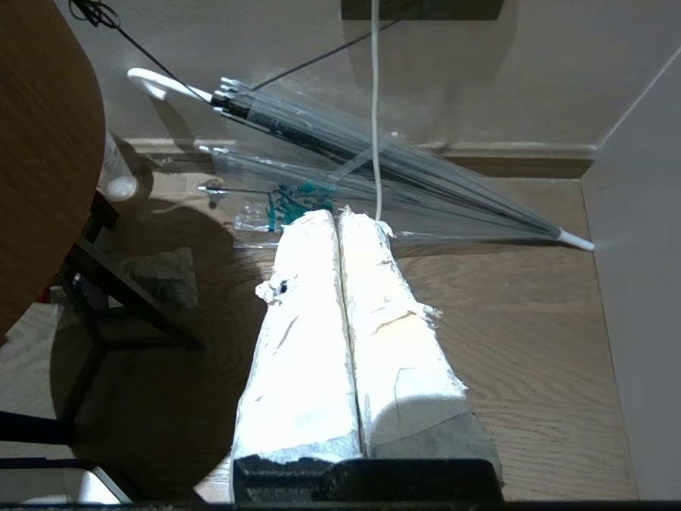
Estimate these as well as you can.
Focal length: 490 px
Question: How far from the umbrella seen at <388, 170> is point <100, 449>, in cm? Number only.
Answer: 56.4

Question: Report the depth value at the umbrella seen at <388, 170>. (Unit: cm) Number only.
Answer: 68.3

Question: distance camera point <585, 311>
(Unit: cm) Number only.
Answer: 75.7

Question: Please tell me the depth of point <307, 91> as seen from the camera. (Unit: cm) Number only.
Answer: 66.5

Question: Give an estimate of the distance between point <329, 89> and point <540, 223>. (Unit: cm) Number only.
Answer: 37.3

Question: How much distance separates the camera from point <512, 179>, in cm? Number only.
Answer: 84.4

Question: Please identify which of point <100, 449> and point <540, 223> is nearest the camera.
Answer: point <100, 449>

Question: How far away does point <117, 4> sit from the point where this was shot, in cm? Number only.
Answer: 53.4

